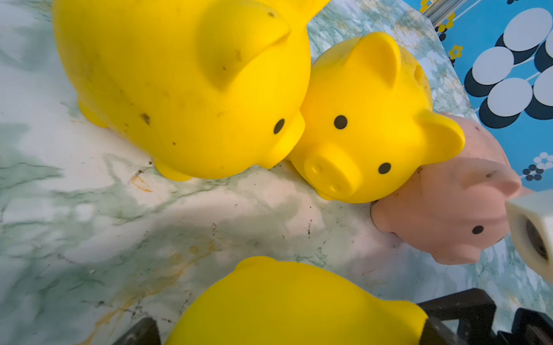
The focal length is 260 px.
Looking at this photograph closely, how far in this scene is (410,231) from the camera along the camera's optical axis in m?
0.215

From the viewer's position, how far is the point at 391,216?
0.737 ft

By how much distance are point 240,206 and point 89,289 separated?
86 mm

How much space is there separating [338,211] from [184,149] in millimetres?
143

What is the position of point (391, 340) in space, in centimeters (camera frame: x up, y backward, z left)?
(-4.9, -7.9, -3.6)

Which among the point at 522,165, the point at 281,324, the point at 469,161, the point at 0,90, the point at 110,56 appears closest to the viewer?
the point at 281,324

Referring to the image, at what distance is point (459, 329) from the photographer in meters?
0.163

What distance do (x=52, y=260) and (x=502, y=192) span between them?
0.255 metres

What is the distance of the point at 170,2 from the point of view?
0.296 ft

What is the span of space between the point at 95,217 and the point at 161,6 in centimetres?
9.5

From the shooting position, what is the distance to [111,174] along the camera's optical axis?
140 mm

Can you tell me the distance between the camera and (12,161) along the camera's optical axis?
12.2 cm

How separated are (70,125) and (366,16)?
1.361 ft

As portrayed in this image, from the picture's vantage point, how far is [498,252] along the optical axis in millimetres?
352

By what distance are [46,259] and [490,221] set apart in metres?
0.256

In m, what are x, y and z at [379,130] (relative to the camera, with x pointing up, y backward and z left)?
(0.023, -0.152, -0.060)

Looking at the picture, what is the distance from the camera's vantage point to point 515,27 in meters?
0.568

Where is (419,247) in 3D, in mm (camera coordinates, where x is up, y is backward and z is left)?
(-60, -219, -122)

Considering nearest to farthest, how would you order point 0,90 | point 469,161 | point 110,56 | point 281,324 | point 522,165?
point 281,324
point 110,56
point 0,90
point 469,161
point 522,165

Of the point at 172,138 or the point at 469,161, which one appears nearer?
the point at 172,138

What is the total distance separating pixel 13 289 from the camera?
106 mm

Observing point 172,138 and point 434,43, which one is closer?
point 172,138
